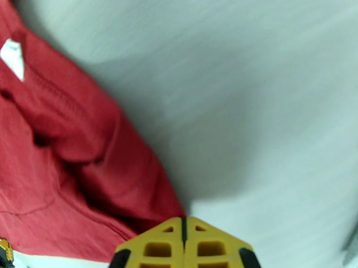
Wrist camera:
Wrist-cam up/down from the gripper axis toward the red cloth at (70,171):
Up.
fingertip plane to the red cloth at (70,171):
1.6 centimeters.
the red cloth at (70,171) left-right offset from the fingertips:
Left 6.8 centimeters.
